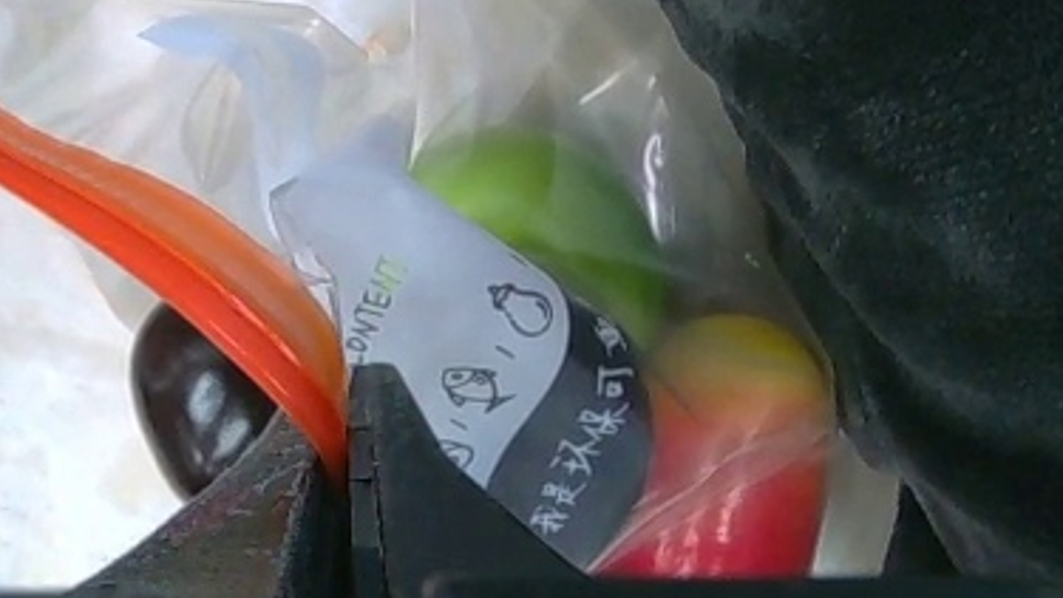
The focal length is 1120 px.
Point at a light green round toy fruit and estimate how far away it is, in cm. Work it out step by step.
Pixel: (537, 191)
Opposite edges: (463, 137), (666, 287)
Apparent size = sqrt((666 - 463)**2 + (287 - 137)**2) = 252 px
Physical size ~ 6.7 cm
Depth = focal length * physical size / apparent size = 1120 * 6.7 / 252 = 29.8 cm
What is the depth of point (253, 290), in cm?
11.7
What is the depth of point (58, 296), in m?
0.358
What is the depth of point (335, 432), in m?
0.111
